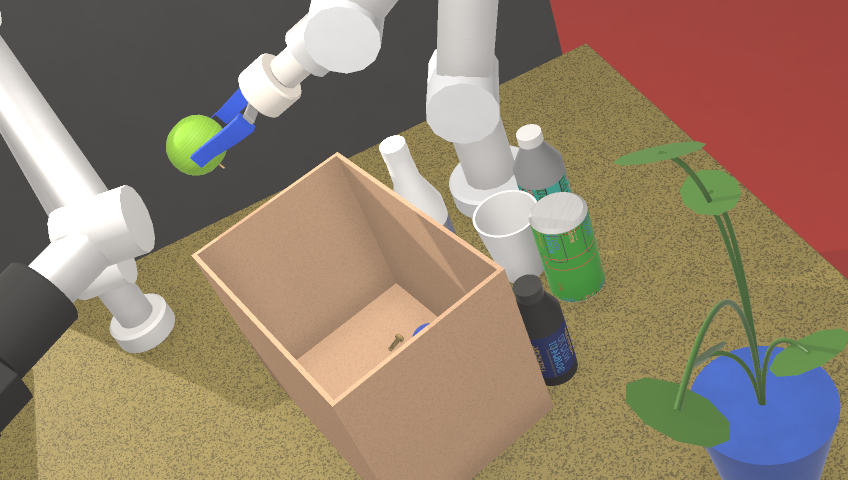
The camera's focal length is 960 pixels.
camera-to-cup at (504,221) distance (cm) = 117.0
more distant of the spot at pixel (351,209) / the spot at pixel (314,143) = spot at pixel (314,143)
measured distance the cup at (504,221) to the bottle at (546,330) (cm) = 22.4
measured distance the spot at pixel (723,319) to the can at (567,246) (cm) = 18.5
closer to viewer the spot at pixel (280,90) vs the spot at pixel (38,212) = spot at pixel (280,90)
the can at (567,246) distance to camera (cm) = 104.8
